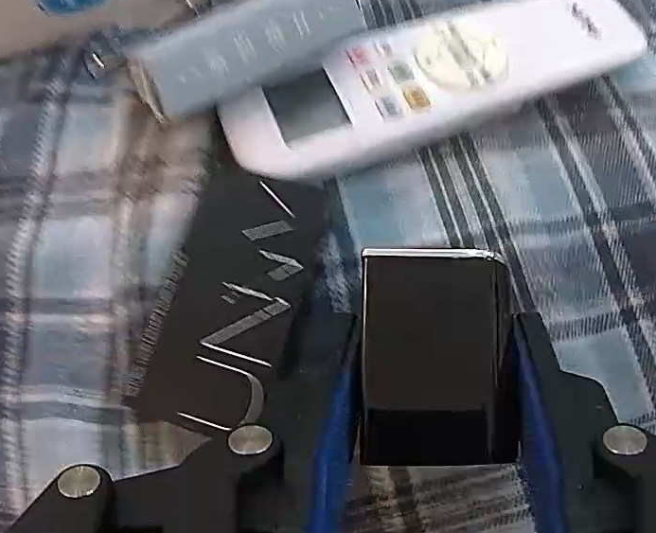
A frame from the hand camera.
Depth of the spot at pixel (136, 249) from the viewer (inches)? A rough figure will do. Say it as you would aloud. Six inches
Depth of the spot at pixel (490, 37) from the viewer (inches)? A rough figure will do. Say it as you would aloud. Seven inches
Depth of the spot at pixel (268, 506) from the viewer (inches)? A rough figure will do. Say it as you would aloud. Three inches
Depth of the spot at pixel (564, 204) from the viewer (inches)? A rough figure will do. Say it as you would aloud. Six inches
